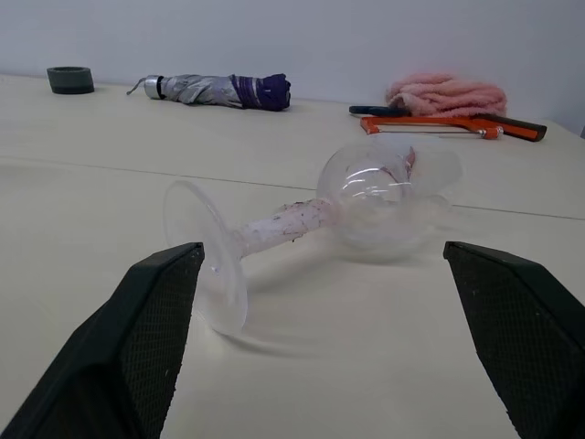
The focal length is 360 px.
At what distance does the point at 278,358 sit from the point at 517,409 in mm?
102

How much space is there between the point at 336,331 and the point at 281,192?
16.2 centimetres

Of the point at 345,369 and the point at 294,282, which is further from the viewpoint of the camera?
the point at 294,282

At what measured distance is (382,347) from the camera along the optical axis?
0.164 metres

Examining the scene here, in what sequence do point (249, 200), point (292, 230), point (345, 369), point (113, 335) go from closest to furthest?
point (113, 335), point (345, 369), point (292, 230), point (249, 200)

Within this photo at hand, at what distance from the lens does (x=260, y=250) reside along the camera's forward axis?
0.189m

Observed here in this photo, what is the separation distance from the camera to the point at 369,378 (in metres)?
0.149

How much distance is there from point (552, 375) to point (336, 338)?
11.3cm

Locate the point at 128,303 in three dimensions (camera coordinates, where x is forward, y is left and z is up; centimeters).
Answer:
(6.5, 2.9, -1.5)

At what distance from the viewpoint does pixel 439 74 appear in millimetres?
610

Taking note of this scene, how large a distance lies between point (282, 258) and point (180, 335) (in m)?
0.141

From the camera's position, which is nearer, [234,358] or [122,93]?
[234,358]

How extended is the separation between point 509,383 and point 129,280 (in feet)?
0.263

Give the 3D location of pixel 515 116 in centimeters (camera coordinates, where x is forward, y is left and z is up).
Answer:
(64.7, -41.5, 18.5)

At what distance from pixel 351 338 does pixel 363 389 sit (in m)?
0.028

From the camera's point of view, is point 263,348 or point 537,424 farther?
point 263,348

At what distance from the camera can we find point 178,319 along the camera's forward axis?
0.267 feet

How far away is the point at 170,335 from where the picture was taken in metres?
0.076

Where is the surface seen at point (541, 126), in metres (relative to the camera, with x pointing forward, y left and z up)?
(0.504, -0.360, 0.130)

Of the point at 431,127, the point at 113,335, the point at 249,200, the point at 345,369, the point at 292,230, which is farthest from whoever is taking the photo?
the point at 431,127

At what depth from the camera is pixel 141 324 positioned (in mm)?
63

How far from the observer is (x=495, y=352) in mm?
78

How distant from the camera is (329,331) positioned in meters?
0.173
